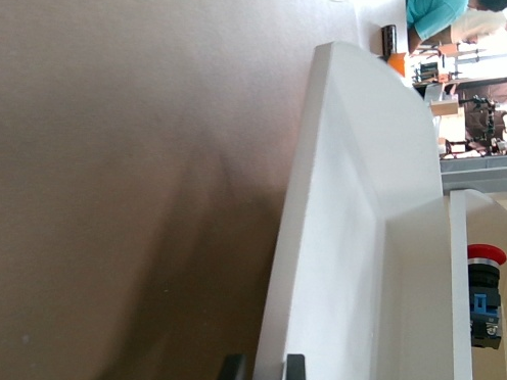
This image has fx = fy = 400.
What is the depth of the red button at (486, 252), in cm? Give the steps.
Physical size ≈ 3.0 cm
Edges: (468, 249), (506, 257)
Size in pixels = √((506 − 468)² + (257 − 249)²) = 39 px
Depth = focal length × physical size ÷ size in pixels = 400 × 3.0 ÷ 39 = 30.8 cm
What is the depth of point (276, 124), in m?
0.360
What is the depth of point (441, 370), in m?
0.292
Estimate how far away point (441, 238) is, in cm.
33.7
